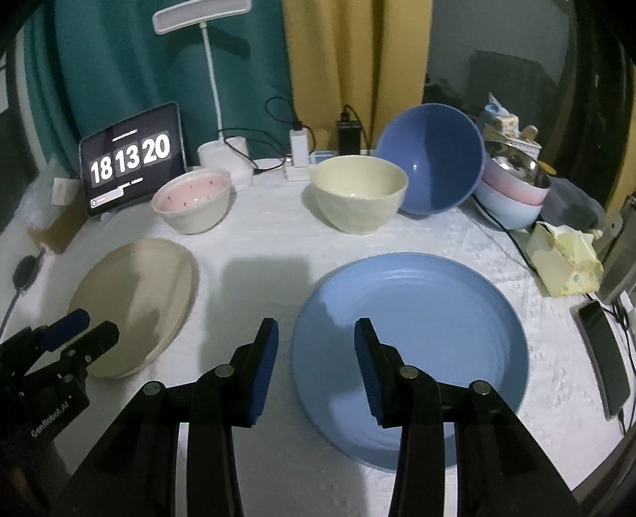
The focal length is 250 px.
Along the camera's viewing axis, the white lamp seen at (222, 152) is 0.38 m out.
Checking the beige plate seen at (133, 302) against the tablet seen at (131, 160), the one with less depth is the beige plate.
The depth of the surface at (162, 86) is 0.34 m.
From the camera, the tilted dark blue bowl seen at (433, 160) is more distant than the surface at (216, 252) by 0.06 m.
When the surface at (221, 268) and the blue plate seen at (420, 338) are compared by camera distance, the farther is the surface at (221, 268).
